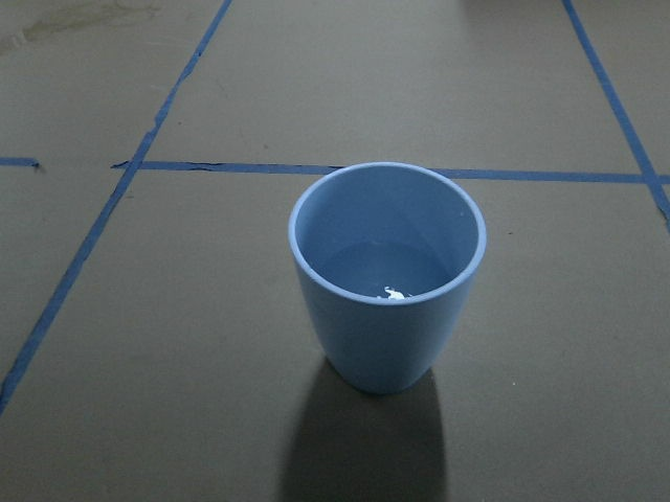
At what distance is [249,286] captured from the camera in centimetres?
30.7

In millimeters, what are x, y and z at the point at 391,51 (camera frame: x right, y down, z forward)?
(56, -202, 495)

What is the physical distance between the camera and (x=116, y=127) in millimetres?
428

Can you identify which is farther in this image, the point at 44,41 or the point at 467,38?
the point at 44,41

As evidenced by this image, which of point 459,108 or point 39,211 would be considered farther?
point 459,108

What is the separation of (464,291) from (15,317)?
0.899 feet

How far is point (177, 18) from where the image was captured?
0.566 meters

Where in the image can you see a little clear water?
[378,268]

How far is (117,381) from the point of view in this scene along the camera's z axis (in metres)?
0.269

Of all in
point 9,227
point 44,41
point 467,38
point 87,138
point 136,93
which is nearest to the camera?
point 9,227

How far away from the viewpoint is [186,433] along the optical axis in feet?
0.814

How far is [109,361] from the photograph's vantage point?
0.907 ft

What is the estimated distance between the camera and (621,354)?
267 mm

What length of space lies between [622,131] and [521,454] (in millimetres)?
291

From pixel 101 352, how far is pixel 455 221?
213 mm

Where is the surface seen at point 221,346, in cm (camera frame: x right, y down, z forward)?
(-6.6, 5.6, 28.0)

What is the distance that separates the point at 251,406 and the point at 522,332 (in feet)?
0.517

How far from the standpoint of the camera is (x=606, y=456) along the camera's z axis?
233mm
